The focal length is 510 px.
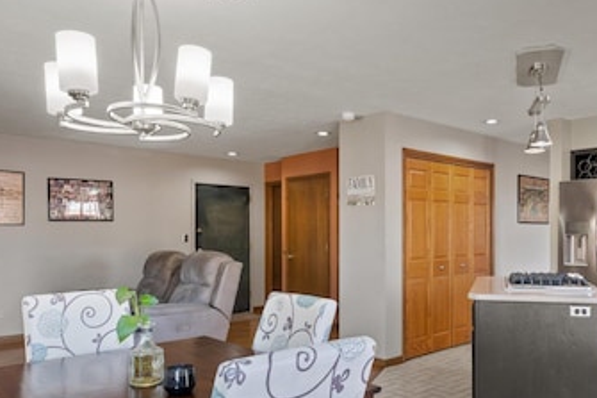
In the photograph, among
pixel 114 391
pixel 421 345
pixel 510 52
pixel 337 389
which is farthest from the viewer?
pixel 421 345

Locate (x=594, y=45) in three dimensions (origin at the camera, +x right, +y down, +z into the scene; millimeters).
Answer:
(1796, -932, 2880)

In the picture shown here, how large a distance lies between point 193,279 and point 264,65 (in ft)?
8.57

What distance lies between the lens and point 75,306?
98.3 inches

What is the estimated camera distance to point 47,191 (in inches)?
258

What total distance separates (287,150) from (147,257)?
2.31 metres

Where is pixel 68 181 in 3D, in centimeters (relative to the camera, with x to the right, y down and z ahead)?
(-266, -17, 670)

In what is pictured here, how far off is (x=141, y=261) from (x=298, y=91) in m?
4.02

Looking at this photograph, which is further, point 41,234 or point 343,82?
point 41,234

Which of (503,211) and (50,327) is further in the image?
(503,211)

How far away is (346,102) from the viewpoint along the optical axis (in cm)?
448

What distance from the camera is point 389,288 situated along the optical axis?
462 cm

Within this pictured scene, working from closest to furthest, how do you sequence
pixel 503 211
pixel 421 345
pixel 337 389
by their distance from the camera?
pixel 337 389, pixel 421 345, pixel 503 211

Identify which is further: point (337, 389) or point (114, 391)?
point (114, 391)

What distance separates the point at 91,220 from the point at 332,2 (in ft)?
17.0

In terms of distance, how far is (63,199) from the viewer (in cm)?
667

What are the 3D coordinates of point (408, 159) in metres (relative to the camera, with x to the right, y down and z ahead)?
(1.11, -0.38, 4.90)

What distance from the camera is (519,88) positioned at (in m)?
3.83

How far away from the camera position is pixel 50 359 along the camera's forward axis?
7.46ft

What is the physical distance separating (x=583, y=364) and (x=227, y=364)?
236 cm

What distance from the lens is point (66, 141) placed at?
6740 mm

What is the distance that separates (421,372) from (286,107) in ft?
8.81

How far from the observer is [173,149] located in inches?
285
